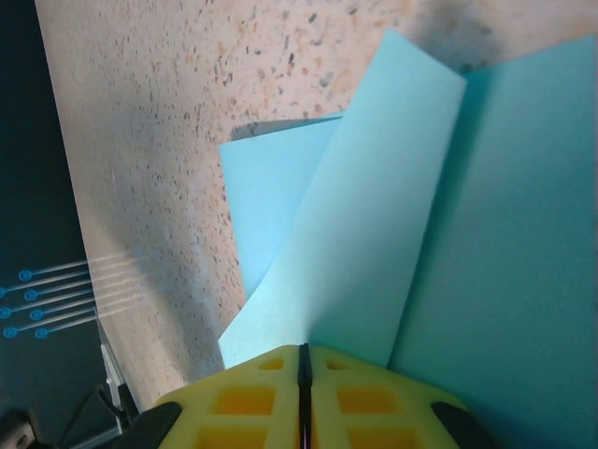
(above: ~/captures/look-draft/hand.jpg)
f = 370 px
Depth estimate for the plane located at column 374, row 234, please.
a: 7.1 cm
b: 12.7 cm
a
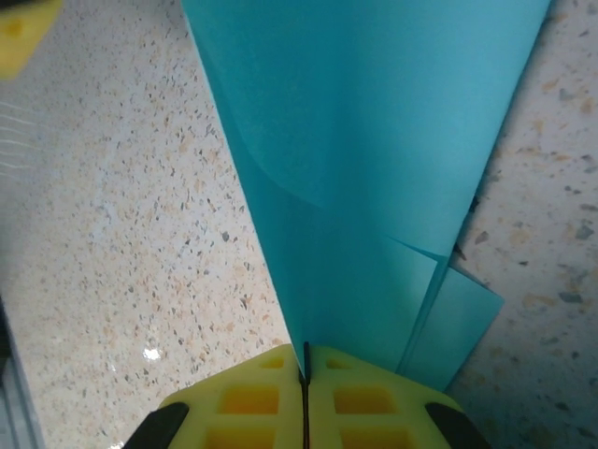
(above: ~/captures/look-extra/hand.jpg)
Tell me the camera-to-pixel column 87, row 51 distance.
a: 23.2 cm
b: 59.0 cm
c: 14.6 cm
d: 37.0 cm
a
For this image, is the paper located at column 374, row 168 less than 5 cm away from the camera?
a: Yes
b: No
b
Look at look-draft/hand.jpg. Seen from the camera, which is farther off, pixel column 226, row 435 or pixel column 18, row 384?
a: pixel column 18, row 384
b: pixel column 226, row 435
a
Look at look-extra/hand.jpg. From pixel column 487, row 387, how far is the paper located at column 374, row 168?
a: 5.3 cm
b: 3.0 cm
a
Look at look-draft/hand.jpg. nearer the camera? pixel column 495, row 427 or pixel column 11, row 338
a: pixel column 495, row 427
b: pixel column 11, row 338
a
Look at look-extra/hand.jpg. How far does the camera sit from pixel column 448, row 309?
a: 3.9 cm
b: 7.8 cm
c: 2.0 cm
b
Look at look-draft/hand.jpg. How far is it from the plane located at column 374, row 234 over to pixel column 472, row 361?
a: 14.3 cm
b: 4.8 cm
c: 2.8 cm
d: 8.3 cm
c
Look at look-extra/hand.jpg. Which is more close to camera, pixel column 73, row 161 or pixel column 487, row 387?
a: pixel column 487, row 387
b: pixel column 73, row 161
a
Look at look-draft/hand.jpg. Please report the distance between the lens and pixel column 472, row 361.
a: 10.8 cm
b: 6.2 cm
b
